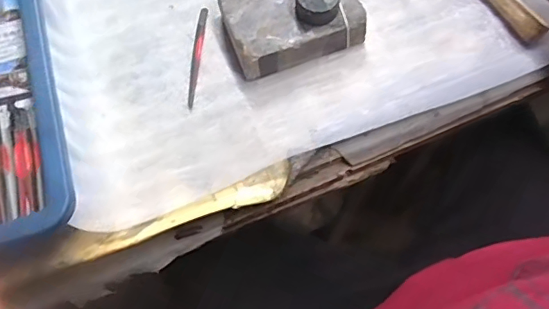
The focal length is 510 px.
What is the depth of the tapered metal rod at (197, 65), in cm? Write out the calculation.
Endpoints: (204, 7), (188, 108)
Physical size ≈ 9.5 cm
Size in the image = sqrt((204 - 188)^2 + (108 - 7)^2) = 102 px
Depth = focal length * physical size / size in the image = 510 * 9.5 / 102 = 47.5 cm
